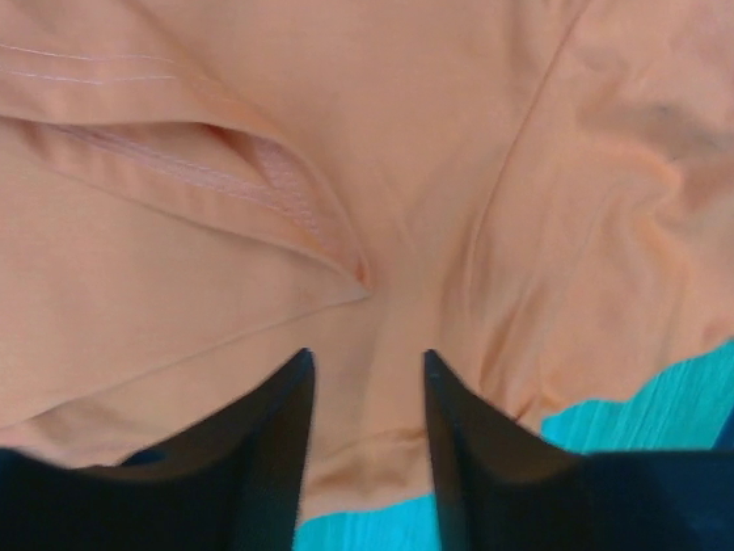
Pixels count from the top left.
Compute the norm of the vector from the surface at 148,413 to the surface at 555,433. Use cm.
=> 17.4 centimeters or so.
I want to know how far the surface at 282,202 is from the camera. Use cm.
=> That's 18.1 centimeters.
Guess how far the surface at 21,109 is from the lens. Use cm.
=> Roughly 16.8 centimeters from the viewpoint.
Is the surface at 733,53 nearer than 10 centimeters to the camera or not? (Y/N)
=> N.
So how far away from us is the surface at 46,454 in this picture? Use cm.
=> Estimated at 21.5 centimeters.
How far is the surface at 21,109 located from the surface at 46,454? Use cm.
=> That's roughly 13.8 centimeters.
If you measured straight from the surface at 733,53 to the surface at 122,373 with a ruler, what would you get? Use cm.
=> 24.8 centimeters or so.
